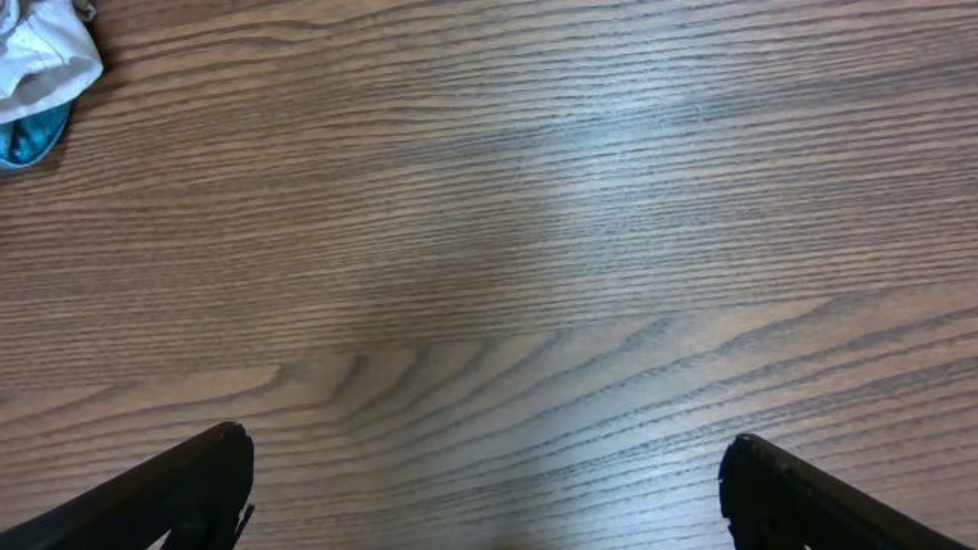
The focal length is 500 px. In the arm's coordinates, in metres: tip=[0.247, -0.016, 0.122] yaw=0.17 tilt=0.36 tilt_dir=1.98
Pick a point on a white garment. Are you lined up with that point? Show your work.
White garment: at (49, 54)
Spot straight below the gripper: (514, 319)
Error right in the picture ≈ -0.186 m
Error up in the picture ≈ 0.109 m
Picture right, in the arm's axes = (cos(yaw), sin(yaw)) = (cos(0.17), sin(0.17)) = (0.986, 0.169)
Picture up, in the arm's axes = (-sin(yaw), cos(yaw)) = (-0.169, 0.986)
Move = error right × picture right + error up × picture up = -0.186 × (0.986, 0.169) + 0.109 × (-0.169, 0.986) = (-0.202, 0.076) m
Target = tip + move = (0.247, -0.016) + (-0.202, 0.076) = (0.045, 0.060) m
Distance to move = √((-0.202)² + 0.076²) = 0.216 m
Lined up (within 0.02 m)? 0.216 ≥ 0.02, so no
